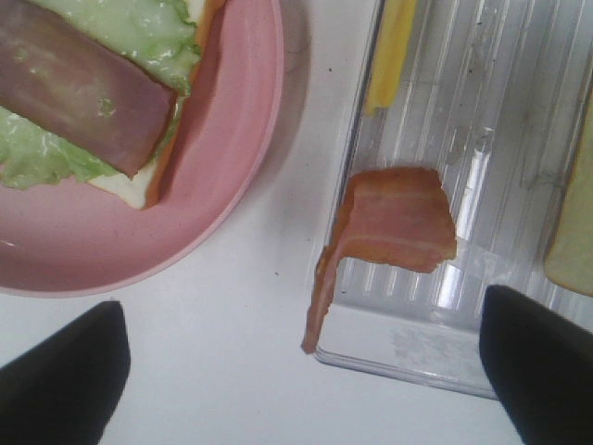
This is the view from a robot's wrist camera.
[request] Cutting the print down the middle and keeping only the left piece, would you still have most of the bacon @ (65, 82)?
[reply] yes
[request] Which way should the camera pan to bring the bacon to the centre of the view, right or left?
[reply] left
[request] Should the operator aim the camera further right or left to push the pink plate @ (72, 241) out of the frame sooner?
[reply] right
